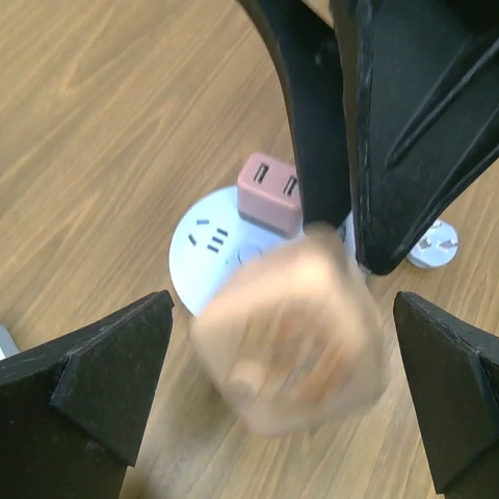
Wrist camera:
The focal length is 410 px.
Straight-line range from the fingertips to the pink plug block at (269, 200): 9.1 centimetres.
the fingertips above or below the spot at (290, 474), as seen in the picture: Above.
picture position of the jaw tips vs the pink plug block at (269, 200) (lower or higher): Lower.
